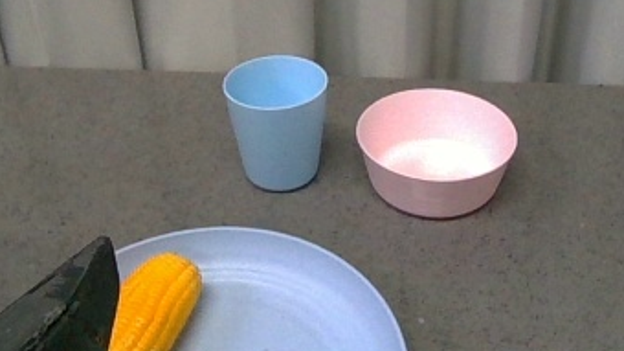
Sideways move to line up with the corn, please. Report lengths in inches. Leave out the unit. Count right as positive.
-4.4
Along the line the hand is pointing, how far ahead of the fingertips does the corn lie (inches)? Leave out the unit.
8.9
